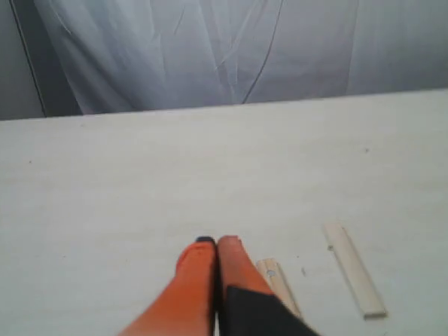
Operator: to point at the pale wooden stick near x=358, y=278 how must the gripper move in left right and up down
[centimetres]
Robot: right 13.1cm, down 14.6cm
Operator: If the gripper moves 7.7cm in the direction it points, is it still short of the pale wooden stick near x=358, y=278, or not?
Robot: yep
